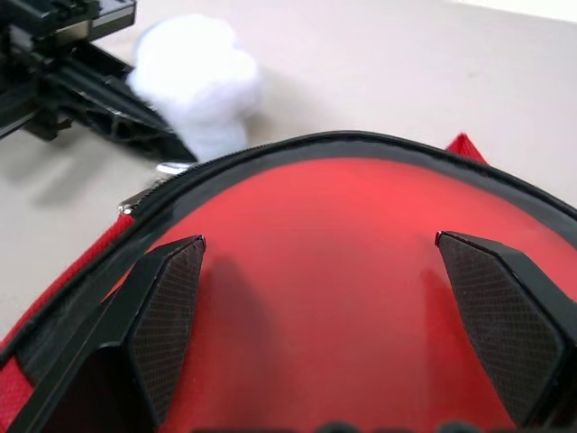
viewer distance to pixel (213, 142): 159mm.
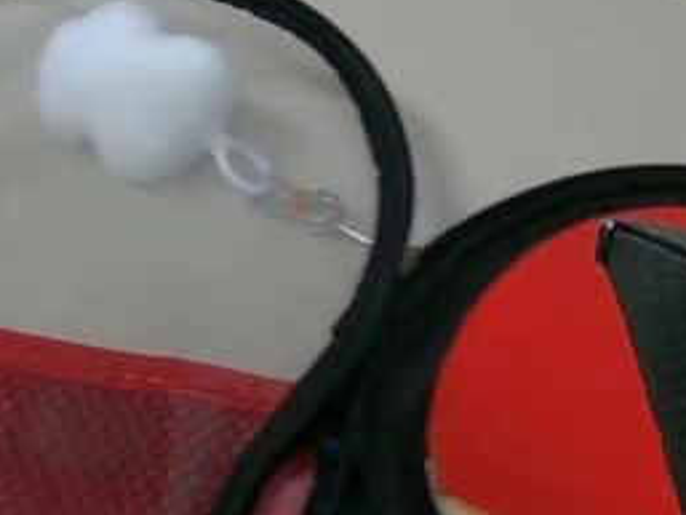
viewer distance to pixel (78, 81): 311mm.
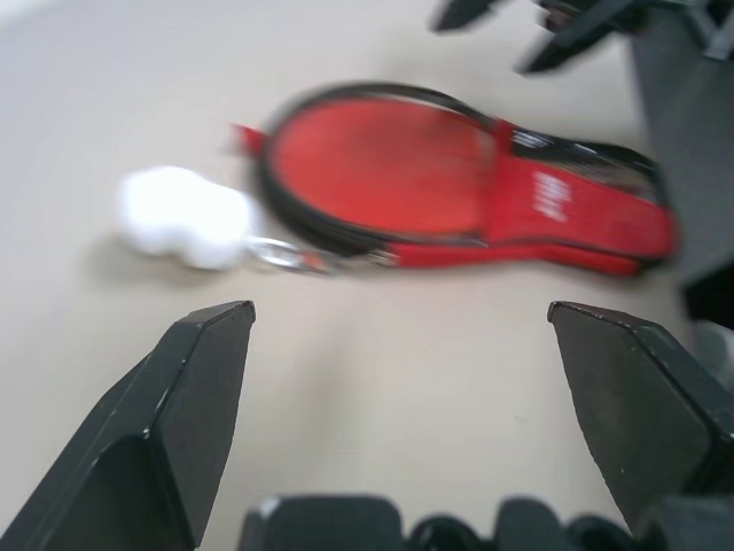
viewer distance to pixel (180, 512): 63mm.
